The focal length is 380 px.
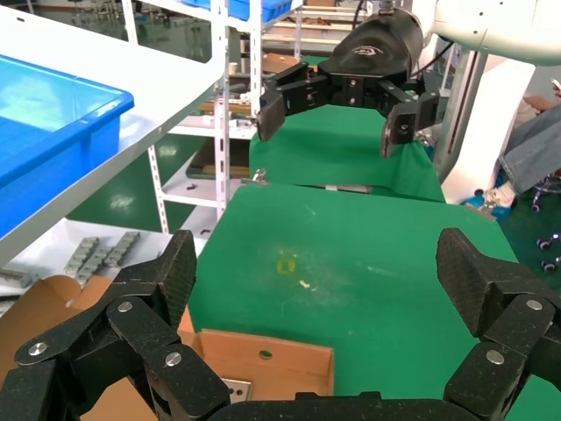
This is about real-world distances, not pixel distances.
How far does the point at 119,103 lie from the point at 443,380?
0.521 meters

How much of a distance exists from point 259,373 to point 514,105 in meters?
1.612

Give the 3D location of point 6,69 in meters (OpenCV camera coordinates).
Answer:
(-0.278, -0.143, 0.393)

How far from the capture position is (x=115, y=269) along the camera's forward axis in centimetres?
81.7

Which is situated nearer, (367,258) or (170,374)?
(170,374)

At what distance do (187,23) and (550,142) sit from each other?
436.5 centimetres

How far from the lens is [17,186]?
28.4cm

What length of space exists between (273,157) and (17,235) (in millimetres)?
1023

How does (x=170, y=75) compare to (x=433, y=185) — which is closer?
(x=170, y=75)

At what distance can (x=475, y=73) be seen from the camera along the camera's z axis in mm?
1607

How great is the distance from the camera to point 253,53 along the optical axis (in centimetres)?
119.4

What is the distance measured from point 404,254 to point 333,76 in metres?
0.489

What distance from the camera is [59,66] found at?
558 millimetres

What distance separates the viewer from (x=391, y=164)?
51.25 inches

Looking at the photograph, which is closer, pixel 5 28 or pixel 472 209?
pixel 5 28

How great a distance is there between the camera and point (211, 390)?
0.250ft

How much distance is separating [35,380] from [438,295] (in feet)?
2.123

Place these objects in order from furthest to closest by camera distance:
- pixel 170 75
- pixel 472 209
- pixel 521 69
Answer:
pixel 521 69
pixel 472 209
pixel 170 75

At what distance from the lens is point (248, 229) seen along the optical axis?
764 millimetres

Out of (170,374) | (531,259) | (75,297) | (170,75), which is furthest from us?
(531,259)

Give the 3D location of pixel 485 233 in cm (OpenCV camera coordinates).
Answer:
(42.9, 4.9, 78.4)

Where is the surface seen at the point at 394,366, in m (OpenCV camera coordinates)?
(0.157, 0.215, 0.518)

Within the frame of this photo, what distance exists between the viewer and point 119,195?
7.011ft
